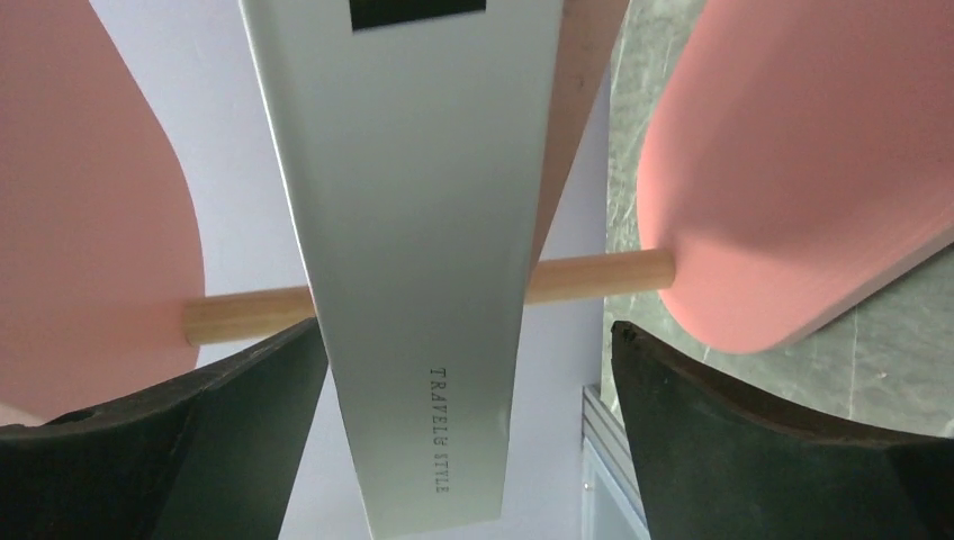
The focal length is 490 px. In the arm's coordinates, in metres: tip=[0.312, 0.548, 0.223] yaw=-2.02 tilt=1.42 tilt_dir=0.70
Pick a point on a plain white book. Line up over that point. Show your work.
Plain white book: at (408, 101)
Spot straight below the gripper: (950, 285)
Gap right in the picture: about 0.048 m (as if seen from straight overhead; perspective puts the point's pixel left of the landing spot)
Gap up in the picture: about 0.072 m
Picture right, in the arm's axes = (cos(yaw), sin(yaw)) = (cos(-2.02), sin(-2.02)) = (-0.434, -0.901)
Picture up, in the arm's axes = (-sin(yaw), cos(yaw)) = (0.901, -0.434)
Move = gap right * picture right + gap up * picture up = 0.048 * (-0.434, -0.901) + 0.072 * (0.901, -0.434) = (0.044, -0.074) m
New position = tip + move = (0.312, 0.548) + (0.044, -0.074) = (0.356, 0.474) m
Length of the move = sqrt(0.044^2 + (-0.074)^2) = 0.086 m
Lined up before the move (within 0.02 m)? 0.086 >= 0.02, so no
